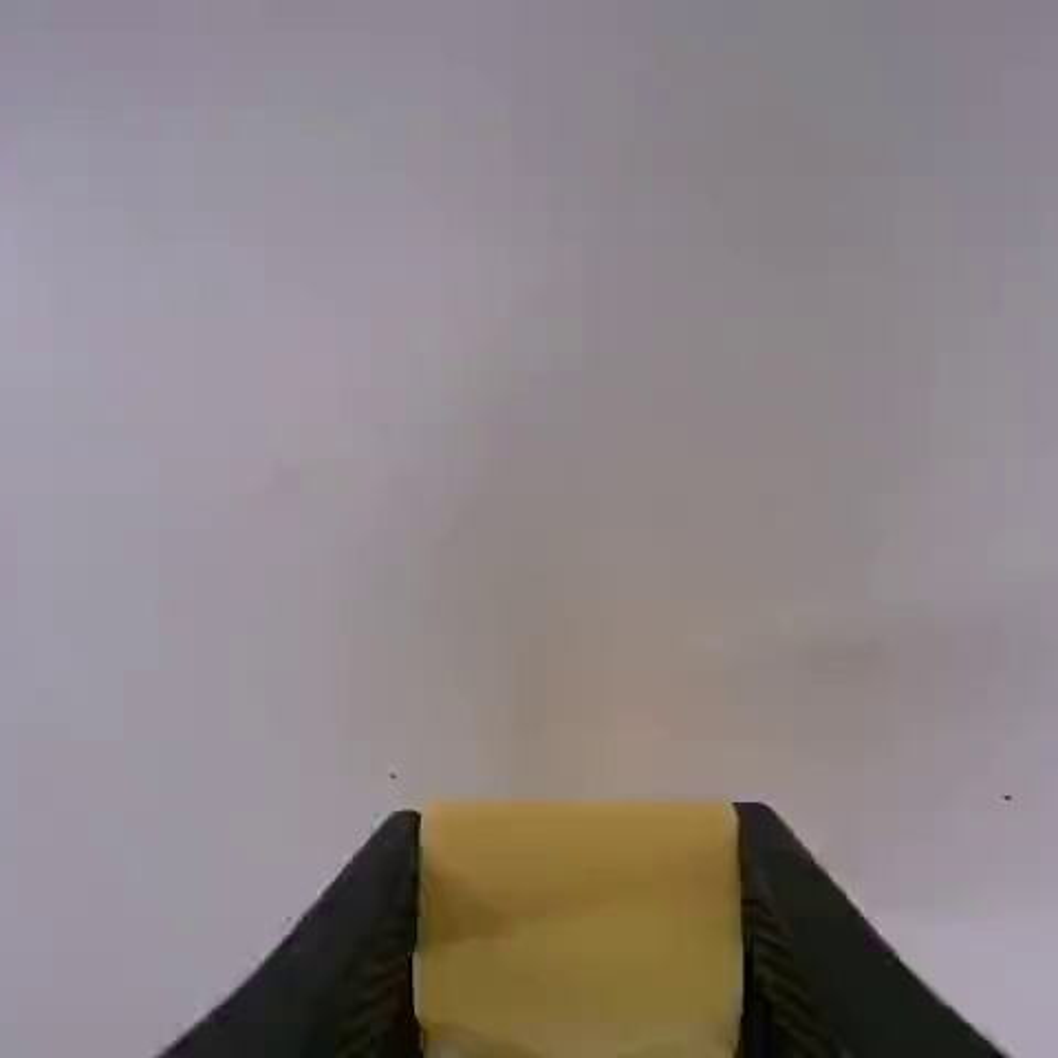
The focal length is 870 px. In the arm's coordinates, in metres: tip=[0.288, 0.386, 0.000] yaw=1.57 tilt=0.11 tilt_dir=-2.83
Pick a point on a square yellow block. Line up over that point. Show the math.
Square yellow block: at (578, 926)
Spot straight below the gripper: (591, 856)
Offset right in the image ≈ -0.001 m
Offset up in the image ≈ 0.002 m
Image right, in the arm's axes = (cos(yaw), sin(yaw)) = (cos(1.57), sin(1.57)) = (0.001, 1.000)
Image up, in the arm's axes = (-sin(yaw), cos(yaw)) = (-1.000, 0.001)
Move = offset right * image right + offset up * image up = -0.001 * (0.001, 1.000) + 0.002 * (-1.000, 0.001) = (-0.002, -0.001) m
Goal = tip + move = (0.288, 0.386) + (-0.002, -0.001) = (0.286, 0.385) m
Length of the move = sqrt((-0.002)^2 + (-0.001)^2) = 0.002 m
Lined up already (within 0.02 m)? 0.002 < 0.02, so yes
